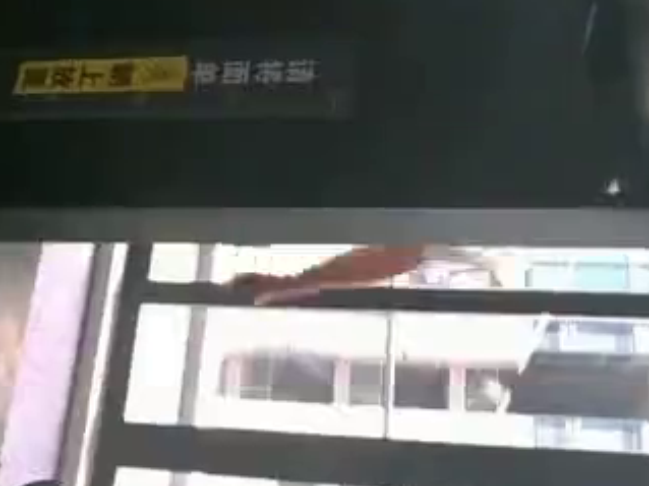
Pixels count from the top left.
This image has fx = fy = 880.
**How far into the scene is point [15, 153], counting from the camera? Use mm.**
I'd say 429mm.

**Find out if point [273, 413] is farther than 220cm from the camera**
yes

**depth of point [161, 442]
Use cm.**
It's about 291.1cm away.

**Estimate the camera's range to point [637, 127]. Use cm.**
Around 41.2cm.

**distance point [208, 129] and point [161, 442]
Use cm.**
The distance is about 263.8cm.

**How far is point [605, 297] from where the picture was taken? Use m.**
Its depth is about 3.124m.

